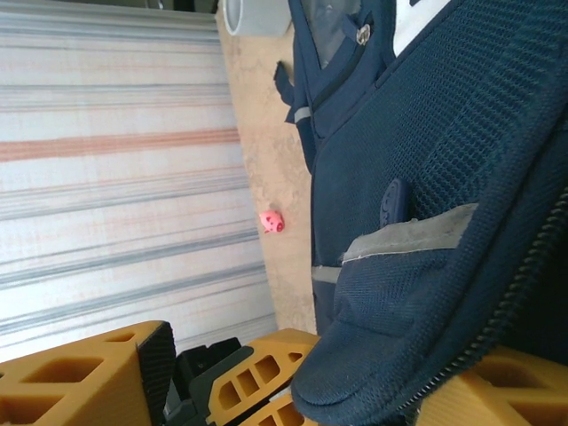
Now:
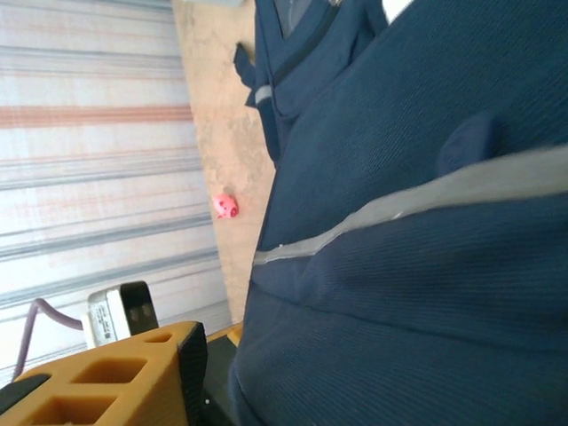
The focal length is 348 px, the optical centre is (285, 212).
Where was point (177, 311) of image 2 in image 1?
[225, 323]
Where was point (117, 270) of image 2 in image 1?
[172, 282]
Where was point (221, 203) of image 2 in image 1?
[268, 219]
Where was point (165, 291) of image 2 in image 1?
[215, 304]
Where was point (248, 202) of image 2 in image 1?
[293, 217]
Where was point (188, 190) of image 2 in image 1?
[236, 207]
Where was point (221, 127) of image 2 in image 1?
[266, 147]
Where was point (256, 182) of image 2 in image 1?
[301, 198]
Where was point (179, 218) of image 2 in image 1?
[228, 234]
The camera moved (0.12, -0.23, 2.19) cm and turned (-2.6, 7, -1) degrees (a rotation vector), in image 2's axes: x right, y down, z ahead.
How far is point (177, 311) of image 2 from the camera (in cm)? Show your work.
Same point in image 1: (225, 323)
Lens distortion: small
Corrected for the turn = (225, 323) rotated by (2.6, -7, 1) degrees = (179, 307)
Shift in y = 307 − 311 = -4 px, too small to triangulate
Estimated depth ≈ 69.9 cm
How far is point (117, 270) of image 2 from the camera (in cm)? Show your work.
Same point in image 1: (172, 282)
Lens distortion: small
Corrected for the turn = (172, 282) rotated by (2.6, -7, 1) degrees = (123, 266)
Shift in x = 123 − 117 = 6 px, too small to triangulate
Estimated depth ≈ 65.0 cm
